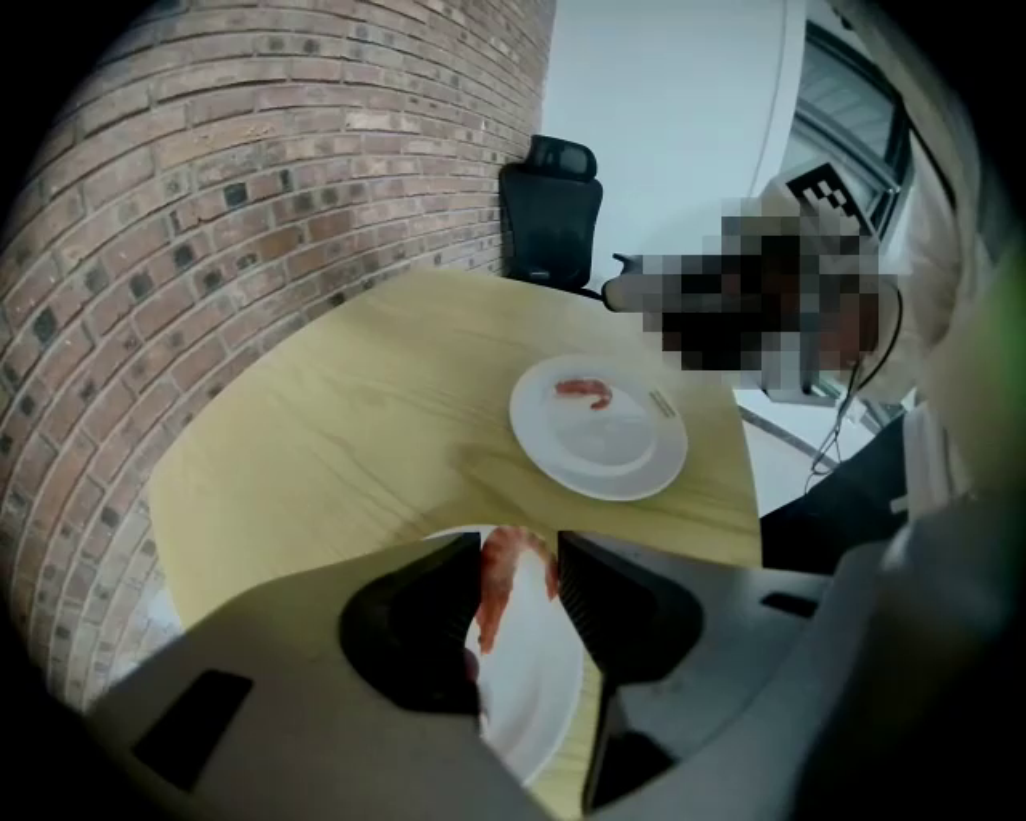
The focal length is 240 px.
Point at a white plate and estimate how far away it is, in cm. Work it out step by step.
Pixel: (621, 451)
Endpoints: (521, 378), (673, 477)
Size in pixels = √((673 − 521)² + (477 − 378)²) = 181 px
Real size ≈ 15.2 cm
Depth = focal length × real size ÷ size in pixels = 240 × 15.2 ÷ 181 = 20.2 cm
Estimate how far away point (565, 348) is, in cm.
27.9
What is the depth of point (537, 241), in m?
0.934
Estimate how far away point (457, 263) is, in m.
0.828
